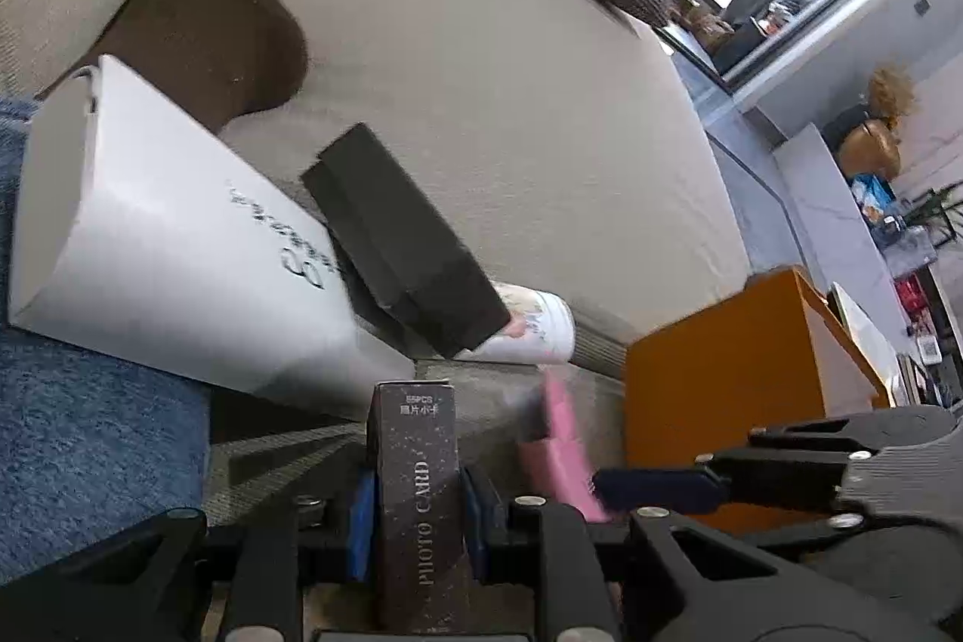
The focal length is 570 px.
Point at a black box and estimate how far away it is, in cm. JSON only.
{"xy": [404, 238], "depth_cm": 17.9}
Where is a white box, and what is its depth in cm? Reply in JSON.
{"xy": [154, 238], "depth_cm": 9.8}
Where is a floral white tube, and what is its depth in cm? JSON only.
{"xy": [538, 322], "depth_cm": 27.7}
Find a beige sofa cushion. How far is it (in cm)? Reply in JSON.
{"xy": [494, 103], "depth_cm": 38.0}
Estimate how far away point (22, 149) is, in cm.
11.8
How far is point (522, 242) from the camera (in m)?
0.330
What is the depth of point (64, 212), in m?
0.083
